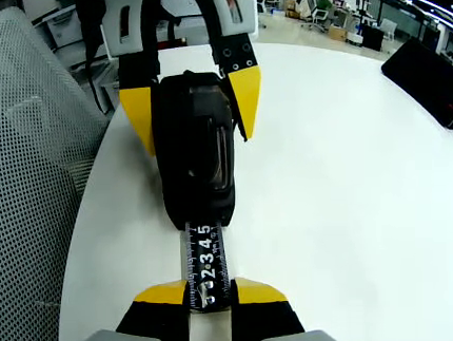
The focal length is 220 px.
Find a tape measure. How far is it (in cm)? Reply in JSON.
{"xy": [209, 281], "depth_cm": 11.7}
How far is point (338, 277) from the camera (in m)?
0.120
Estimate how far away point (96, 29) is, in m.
0.822
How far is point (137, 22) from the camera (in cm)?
10.9
